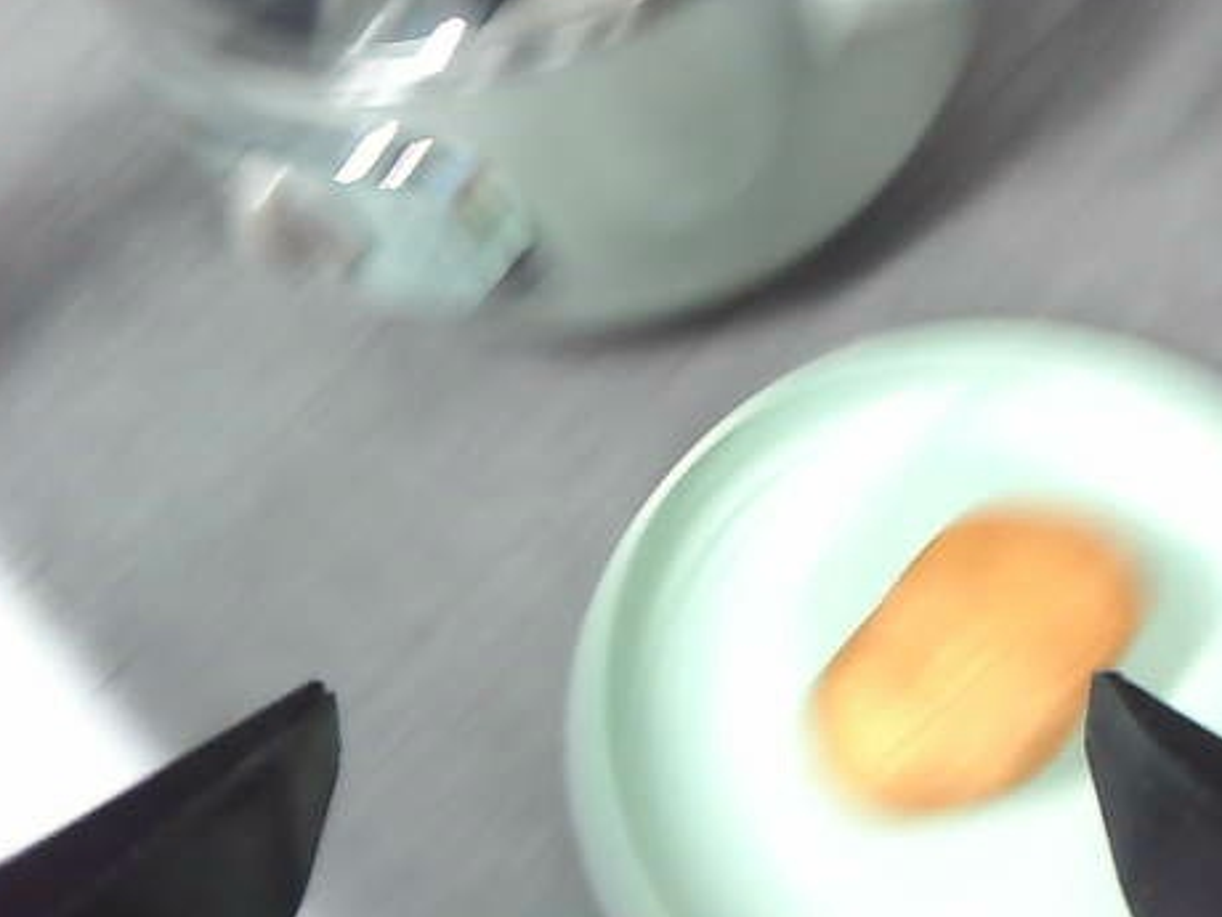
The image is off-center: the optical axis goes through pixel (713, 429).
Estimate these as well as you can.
**Question:** With the camera at the origin and axes x right, y up, z backward, what are the coordinates of the potato in centimeters?
**Answer:** (5.3, -5.8, -26.6)

